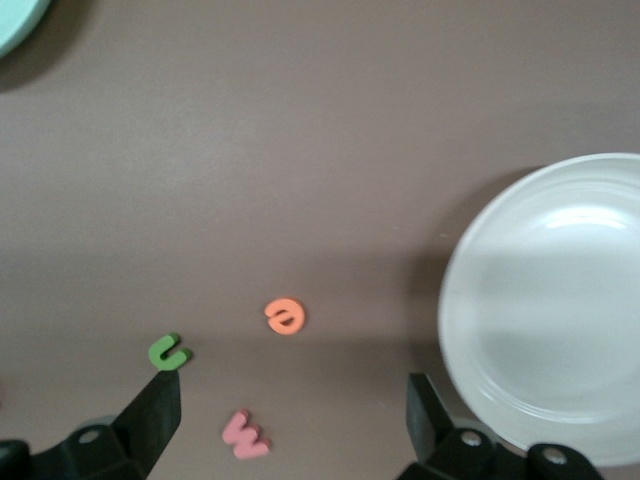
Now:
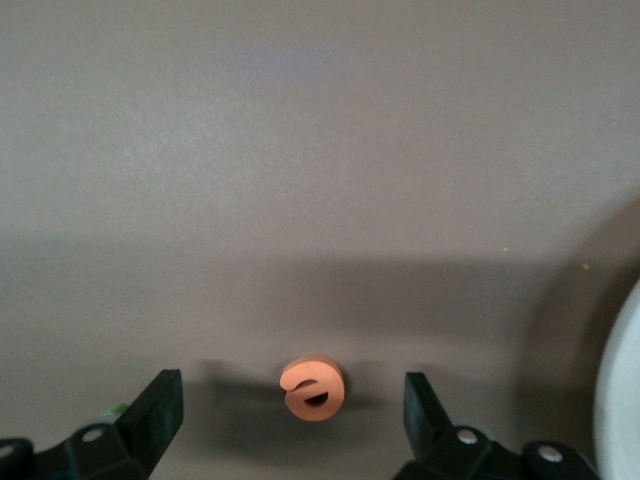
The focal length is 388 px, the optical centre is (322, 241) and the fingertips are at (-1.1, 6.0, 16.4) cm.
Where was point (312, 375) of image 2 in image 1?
[284, 307]
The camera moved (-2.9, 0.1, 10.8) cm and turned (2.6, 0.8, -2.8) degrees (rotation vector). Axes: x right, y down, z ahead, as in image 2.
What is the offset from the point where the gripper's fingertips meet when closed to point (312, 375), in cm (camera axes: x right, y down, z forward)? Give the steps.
In image 1: (284, 307)
Lens distortion: small
Without the rotation = (284, 307) rotated by (-2.6, -0.8, 2.8) degrees = (275, 323)
Shift in y = 323 - 375 = -52 px
Pixels from centre = 323 - 241 = 82 px
Depth = (focal length * move down - pixels from centre * move ahead) / shift = (388 * 0.1 - 82 * 10.8) / (-52) = (38.8 - 885.6) / (-52) = -846.8 / (-52) = 16.3 cm
Right of the camera = (x - centre x) * depth / focal length = (312 - 322) * 16.3 / 388 = -0.4 cm
Down from the camera = (y - centre y) * depth / focal length = (375 - 241) * 16.3 / 388 = 5.6 cm
Offset = (right, down, depth) - fingertips = (-0.4, 5.6, 16.3) - (-1.1, 6.0, 16.4) = (0.7, -0.4, -0.1) cm
Between the fingers? yes
